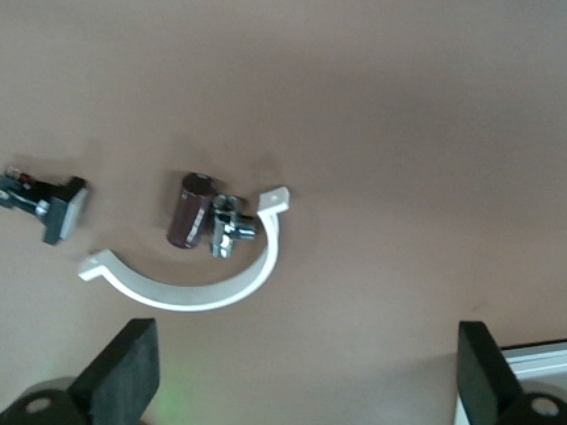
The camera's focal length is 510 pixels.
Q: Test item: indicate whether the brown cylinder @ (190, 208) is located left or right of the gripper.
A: Left, judging by the image.
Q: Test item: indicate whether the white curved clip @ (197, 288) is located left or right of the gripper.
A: Left, judging by the image.
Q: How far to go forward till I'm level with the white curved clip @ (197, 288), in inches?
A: Looks like 12.7 in.
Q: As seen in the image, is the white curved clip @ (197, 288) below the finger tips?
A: No.
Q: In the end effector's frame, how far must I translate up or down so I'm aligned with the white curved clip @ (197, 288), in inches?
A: You'd move 3.8 in down.
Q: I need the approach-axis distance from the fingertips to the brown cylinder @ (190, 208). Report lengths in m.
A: Approx. 0.252 m.
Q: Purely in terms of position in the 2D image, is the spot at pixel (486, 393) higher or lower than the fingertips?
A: In the 2D image, the spot at pixel (486, 393) appears lower than the fingertips.
